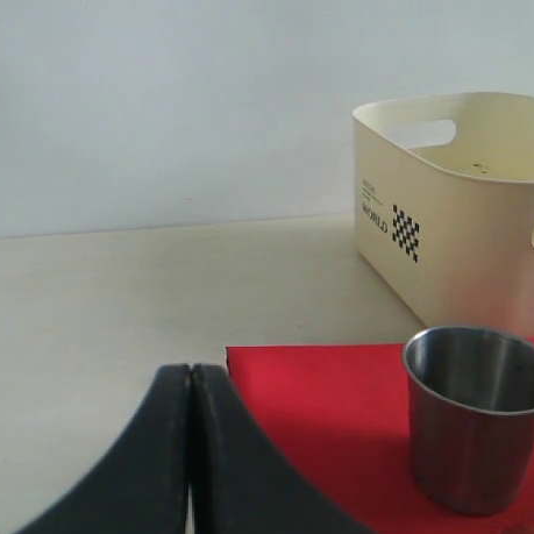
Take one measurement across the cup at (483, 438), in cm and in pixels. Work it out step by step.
True span ≈ 9.9 cm
Endpoints: (483, 328), (483, 515)
Span in pixels = 515 - 328 = 187 px
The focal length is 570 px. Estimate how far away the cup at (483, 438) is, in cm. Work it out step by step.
Distance = focal length × true span / span in pixels = 570 × 9.9 / 187 = 30.2 cm
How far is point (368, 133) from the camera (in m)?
0.494
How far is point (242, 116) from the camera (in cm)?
62.5
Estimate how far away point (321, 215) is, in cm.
67.8
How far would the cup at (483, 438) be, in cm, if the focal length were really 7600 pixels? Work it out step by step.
Distance = focal length × true span / span in pixels = 7600 × 9.9 / 187 = 402.4 cm
